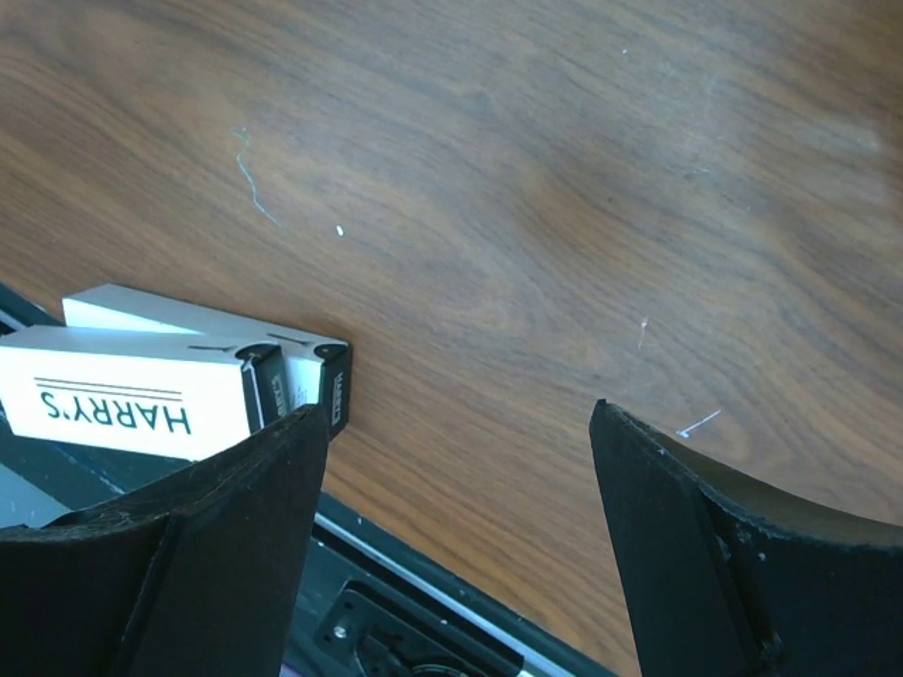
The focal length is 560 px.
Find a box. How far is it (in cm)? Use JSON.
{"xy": [179, 395], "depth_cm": 27.2}
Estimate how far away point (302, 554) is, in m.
0.13
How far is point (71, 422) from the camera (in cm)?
29.8
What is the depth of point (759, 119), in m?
0.23
